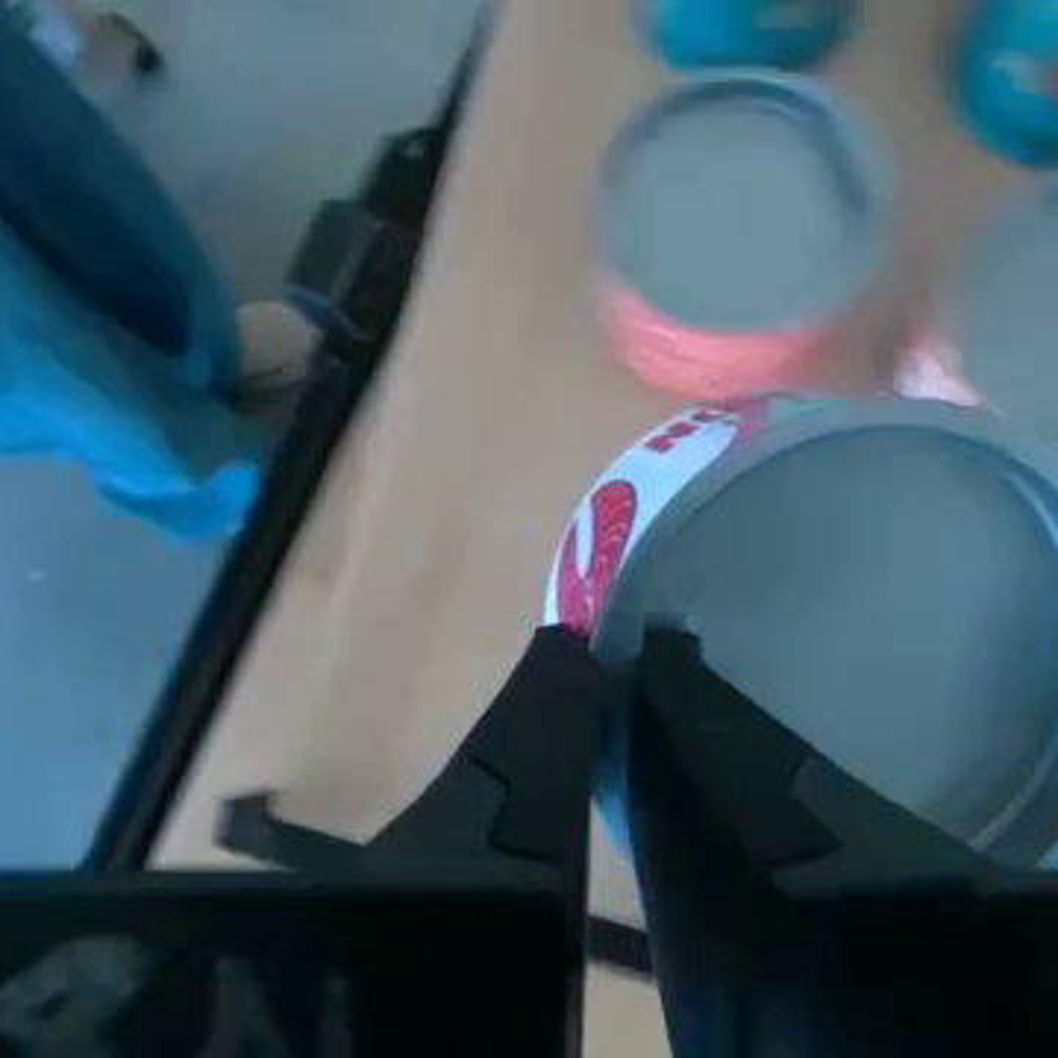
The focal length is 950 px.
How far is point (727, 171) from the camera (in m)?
0.270
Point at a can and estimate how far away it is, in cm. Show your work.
Pixel: (742, 195)
Edge pixels: (601, 236), (883, 236)
Span in pixels = 883 - 601 = 282 px
Real span ~ 7.8 cm
Distance from the camera = focal length * real span / span in pixels = 950 * 7.8 / 282 = 26.3 cm
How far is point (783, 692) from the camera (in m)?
0.112
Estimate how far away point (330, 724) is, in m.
0.409
